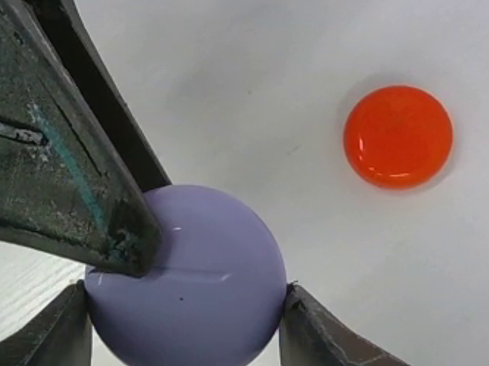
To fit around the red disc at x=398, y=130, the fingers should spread 2 inches.
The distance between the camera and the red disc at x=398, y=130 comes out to 10 inches.
